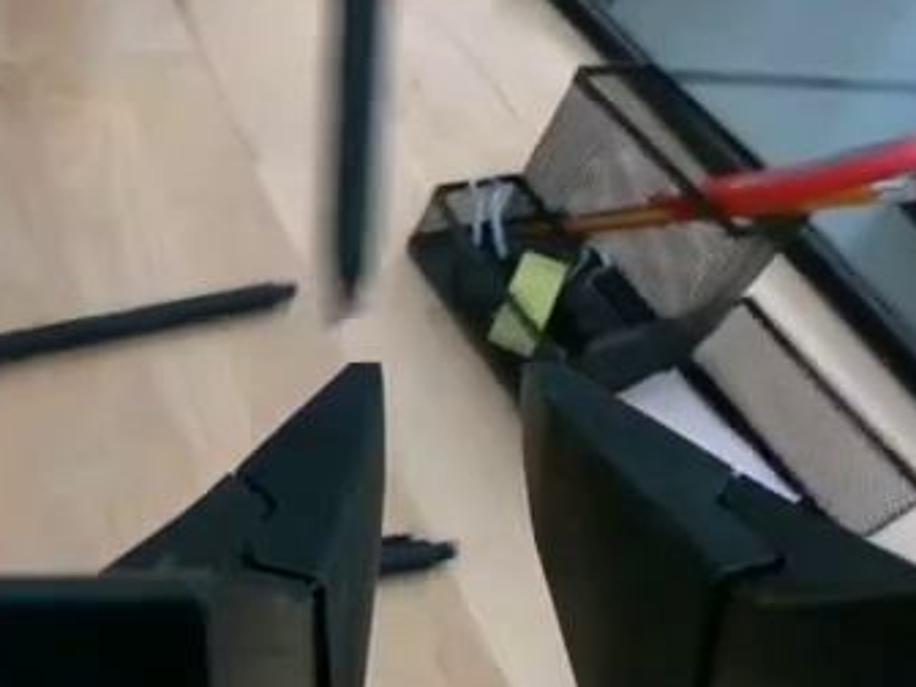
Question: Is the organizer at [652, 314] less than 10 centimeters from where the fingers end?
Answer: No

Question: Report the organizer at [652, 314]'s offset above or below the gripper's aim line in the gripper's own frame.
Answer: 10.4 centimeters down

